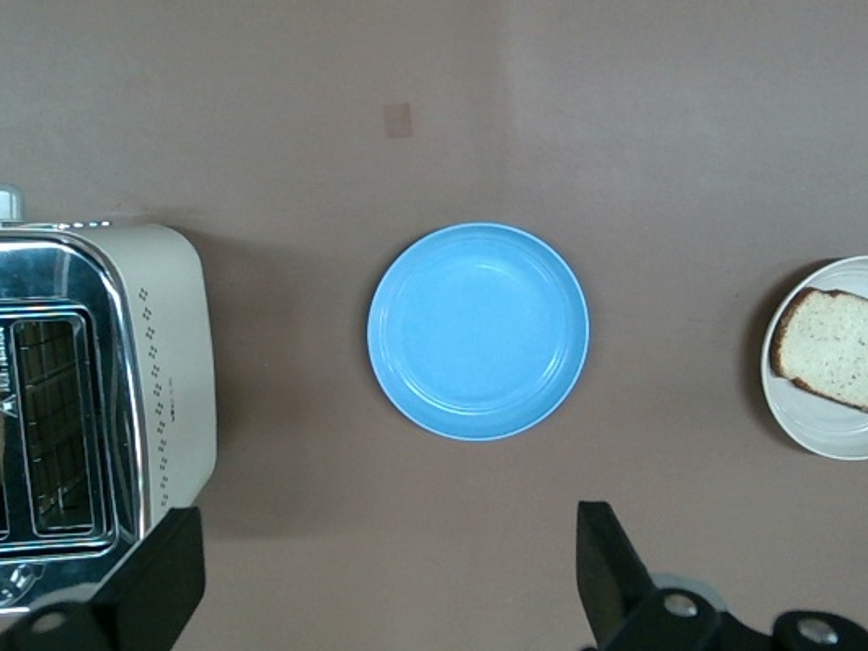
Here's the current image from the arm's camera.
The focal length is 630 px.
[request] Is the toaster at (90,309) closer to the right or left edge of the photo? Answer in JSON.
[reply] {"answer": "left"}
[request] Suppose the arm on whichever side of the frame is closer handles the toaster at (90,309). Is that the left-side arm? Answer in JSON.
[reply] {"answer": "yes"}
